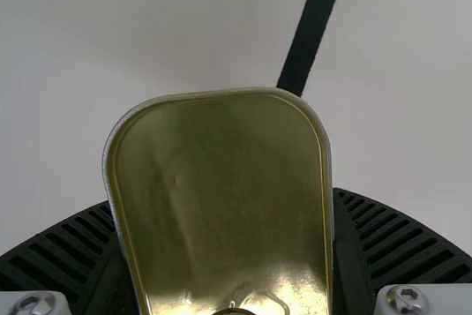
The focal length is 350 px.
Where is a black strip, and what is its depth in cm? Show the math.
Pixel: (314, 30)
Endpoints: (298, 22), (323, 31)
Apparent size = sqrt((323 - 298)^2 + (31 - 22)^2) = 27 px
Actual size ≈ 1.8 cm
Distance = focal length * actual size / apparent size = 350 * 1.8 / 27 = 23.3 cm
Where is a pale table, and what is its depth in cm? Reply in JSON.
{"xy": [141, 43], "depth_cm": 22.0}
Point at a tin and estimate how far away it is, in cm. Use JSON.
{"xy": [222, 193], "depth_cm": 8.9}
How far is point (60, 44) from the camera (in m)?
0.211
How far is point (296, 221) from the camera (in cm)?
9.2
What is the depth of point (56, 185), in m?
0.218
